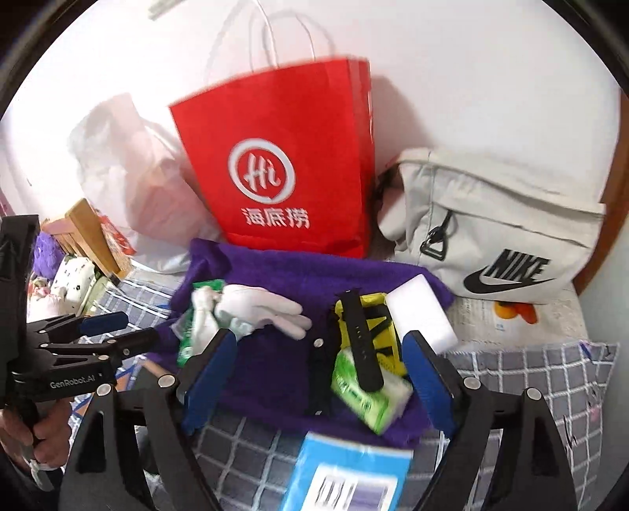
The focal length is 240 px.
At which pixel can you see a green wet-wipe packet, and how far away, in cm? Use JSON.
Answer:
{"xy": [186, 341], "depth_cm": 27.0}

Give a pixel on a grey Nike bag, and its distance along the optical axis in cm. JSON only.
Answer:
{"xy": [507, 240], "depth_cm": 21.0}

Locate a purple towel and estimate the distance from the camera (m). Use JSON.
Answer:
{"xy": [275, 275], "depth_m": 0.347}

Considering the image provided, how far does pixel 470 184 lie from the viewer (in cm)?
20.7

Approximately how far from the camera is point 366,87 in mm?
210

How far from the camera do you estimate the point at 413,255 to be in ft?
0.93

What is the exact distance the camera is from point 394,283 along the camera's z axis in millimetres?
292

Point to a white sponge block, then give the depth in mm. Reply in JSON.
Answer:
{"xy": [423, 311], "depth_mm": 213}

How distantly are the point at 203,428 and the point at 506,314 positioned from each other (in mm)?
413

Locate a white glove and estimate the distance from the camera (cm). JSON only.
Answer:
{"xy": [267, 307], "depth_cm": 25.3}

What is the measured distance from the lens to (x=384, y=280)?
29.7 cm

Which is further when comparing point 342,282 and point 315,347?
point 342,282

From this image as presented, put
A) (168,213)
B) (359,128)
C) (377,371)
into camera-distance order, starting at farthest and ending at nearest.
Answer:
(168,213)
(359,128)
(377,371)

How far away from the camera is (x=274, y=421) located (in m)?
0.19

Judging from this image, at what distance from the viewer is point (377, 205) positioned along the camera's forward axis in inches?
12.33

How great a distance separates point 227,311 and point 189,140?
220mm

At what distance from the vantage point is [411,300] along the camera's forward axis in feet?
0.75

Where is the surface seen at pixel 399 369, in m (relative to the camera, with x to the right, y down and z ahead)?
(0.081, 0.103, 0.221)

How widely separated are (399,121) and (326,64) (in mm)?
161

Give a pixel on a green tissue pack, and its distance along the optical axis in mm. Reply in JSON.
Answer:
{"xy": [366, 397], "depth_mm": 182}

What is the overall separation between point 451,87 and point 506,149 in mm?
125

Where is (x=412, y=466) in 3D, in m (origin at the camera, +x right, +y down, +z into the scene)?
(0.091, 0.194, 0.163)

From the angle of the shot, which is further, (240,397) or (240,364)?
(240,364)
